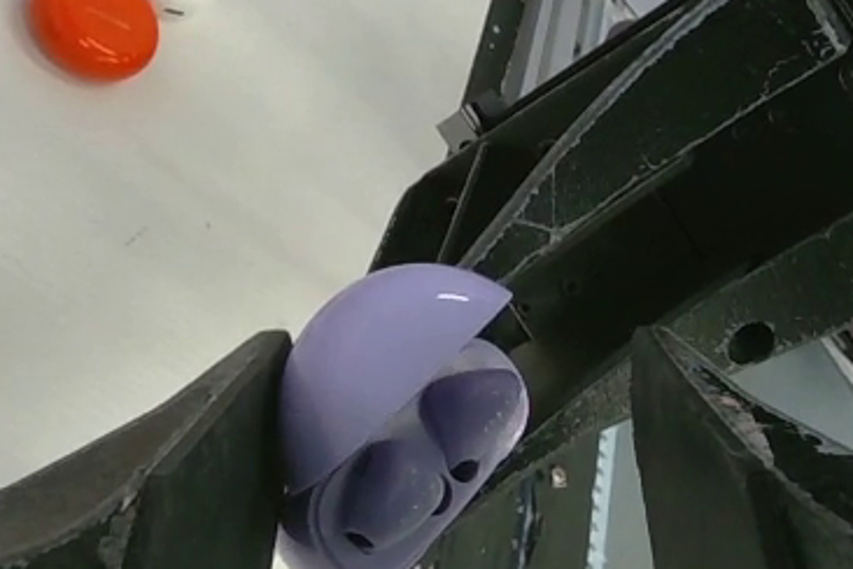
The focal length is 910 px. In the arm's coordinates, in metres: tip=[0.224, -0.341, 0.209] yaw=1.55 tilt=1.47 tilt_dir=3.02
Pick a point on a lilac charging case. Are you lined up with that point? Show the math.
Lilac charging case: pixel (446, 423)
Where the gripper would land if lowered vertically: (459, 341)
Offset right in the picture ≈ -0.002 m
Offset up in the picture ≈ -0.013 m
Picture right, in the arm's axes = (cos(yaw), sin(yaw)) = (cos(1.55), sin(1.55)) = (0.021, 1.000)
Picture up, in the arm's axes = (-sin(yaw), cos(yaw)) = (-1.000, 0.021)
Move = offset right × picture right + offset up × picture up = -0.002 × (0.021, 1.000) + (-0.013) × (-1.000, 0.021) = (0.013, -0.002) m
Target = tip + move = (0.224, -0.341) + (0.013, -0.002) = (0.237, -0.343) m
Length of the move = √(0.013² + (-0.002)²) = 0.013 m
Lined up (within 0.02 m)? 0.013 < 0.02, so yes
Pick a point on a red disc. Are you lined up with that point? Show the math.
Red disc: pixel (94, 17)
Where the gripper would land if lowered vertically: (459, 341)
Offset right in the picture ≈ -0.018 m
Offset up in the picture ≈ 0.182 m
Picture right, in the arm's axes = (cos(yaw), sin(yaw)) = (cos(1.55), sin(1.55)) = (0.021, 1.000)
Picture up, in the arm's axes = (-sin(yaw), cos(yaw)) = (-1.000, 0.021)
Move = offset right × picture right + offset up × picture up = -0.018 × (0.021, 1.000) + 0.182 × (-1.000, 0.021) = (-0.182, -0.014) m
Target = tip + move = (0.224, -0.341) + (-0.182, -0.014) = (0.042, -0.355) m
Length of the move = √((-0.182)² + (-0.014)²) = 0.183 m
Lined up (within 0.02 m)? 0.183 ≥ 0.02, so no
